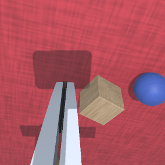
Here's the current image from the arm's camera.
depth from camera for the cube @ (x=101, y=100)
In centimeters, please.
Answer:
24.0 cm
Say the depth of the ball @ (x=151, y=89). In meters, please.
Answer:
0.233 m
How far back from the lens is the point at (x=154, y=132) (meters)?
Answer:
0.355 m
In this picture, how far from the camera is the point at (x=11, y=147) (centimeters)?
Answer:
39.8 cm
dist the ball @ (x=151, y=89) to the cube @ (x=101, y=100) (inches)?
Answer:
2.4 in
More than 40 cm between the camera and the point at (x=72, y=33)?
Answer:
no
